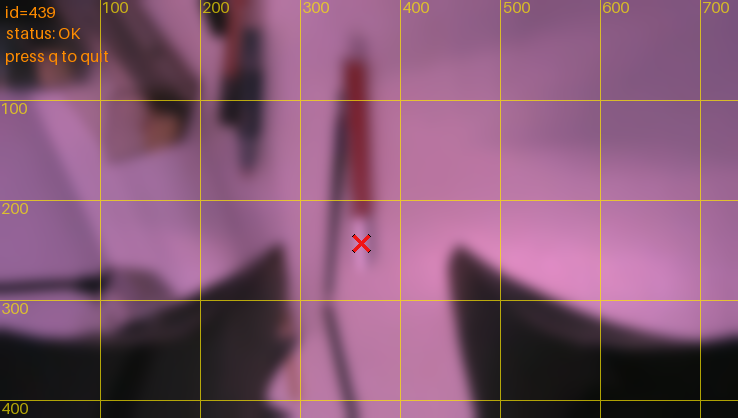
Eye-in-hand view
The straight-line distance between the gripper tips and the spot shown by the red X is 95 millimeters.
